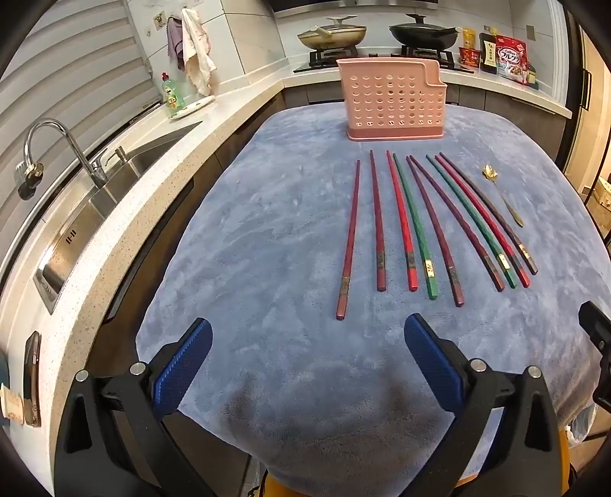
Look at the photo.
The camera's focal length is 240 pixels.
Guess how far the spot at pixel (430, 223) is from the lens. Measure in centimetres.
approx. 23.7 cm
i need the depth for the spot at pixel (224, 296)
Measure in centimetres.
approx. 23.1 cm
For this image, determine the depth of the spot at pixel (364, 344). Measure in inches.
approx. 6.9 in
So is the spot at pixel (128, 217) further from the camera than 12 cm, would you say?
yep
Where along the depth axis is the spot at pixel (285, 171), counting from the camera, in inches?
approx. 13.9 in
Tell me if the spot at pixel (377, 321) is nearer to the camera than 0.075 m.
nope
